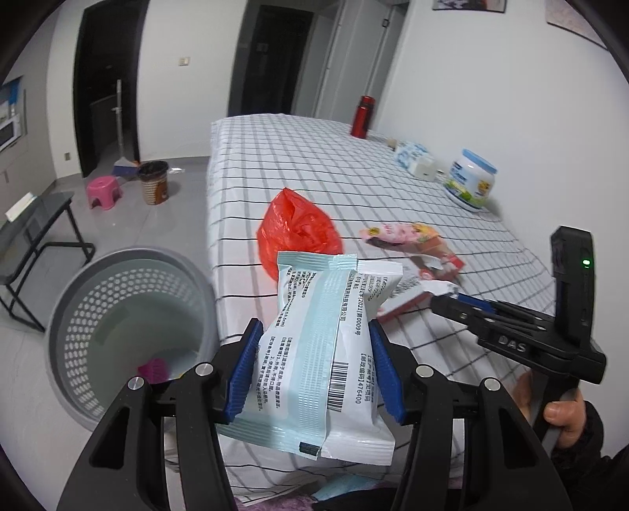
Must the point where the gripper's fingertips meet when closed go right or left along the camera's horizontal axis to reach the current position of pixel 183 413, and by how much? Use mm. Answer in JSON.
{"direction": "left", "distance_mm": 38}

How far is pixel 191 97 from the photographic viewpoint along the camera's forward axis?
1561 millimetres

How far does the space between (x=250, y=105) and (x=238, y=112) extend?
0.751 ft

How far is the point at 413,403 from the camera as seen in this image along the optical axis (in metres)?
0.063

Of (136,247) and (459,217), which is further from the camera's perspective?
(459,217)

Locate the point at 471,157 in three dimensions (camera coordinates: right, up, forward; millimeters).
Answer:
(436, 296, 523)

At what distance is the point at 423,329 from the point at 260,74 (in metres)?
3.718

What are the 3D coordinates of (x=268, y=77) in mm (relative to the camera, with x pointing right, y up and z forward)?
(-677, 2687, 2684)

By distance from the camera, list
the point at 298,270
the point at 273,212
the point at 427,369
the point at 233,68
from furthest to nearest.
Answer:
the point at 233,68 → the point at 273,212 → the point at 298,270 → the point at 427,369

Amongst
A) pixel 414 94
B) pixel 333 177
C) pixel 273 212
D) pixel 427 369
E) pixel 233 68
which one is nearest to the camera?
pixel 427 369

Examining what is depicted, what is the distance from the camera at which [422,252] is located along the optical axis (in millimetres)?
348

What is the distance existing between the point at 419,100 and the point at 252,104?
2907 mm

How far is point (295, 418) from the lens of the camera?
0.080 metres

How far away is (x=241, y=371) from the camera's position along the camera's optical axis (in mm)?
78

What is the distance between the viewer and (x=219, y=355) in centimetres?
8.3

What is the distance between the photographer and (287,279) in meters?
0.129

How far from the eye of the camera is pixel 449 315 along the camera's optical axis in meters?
0.182

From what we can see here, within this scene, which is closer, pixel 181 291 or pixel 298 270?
pixel 298 270

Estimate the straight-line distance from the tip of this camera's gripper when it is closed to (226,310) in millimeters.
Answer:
132

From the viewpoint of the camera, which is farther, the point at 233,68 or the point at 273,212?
the point at 233,68

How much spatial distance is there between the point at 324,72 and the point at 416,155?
7.037 feet

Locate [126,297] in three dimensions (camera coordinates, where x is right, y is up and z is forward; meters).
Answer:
(-0.316, -0.058, 0.310)

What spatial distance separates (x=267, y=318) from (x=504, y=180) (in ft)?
2.809

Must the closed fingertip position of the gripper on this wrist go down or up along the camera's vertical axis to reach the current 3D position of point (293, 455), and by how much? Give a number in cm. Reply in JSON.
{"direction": "down", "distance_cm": 12.0}

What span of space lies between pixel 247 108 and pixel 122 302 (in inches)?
141.36

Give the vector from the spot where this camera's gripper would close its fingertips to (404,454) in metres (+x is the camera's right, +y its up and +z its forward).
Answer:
(0.080, -0.136, 0.023)

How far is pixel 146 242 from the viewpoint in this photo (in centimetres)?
121.3
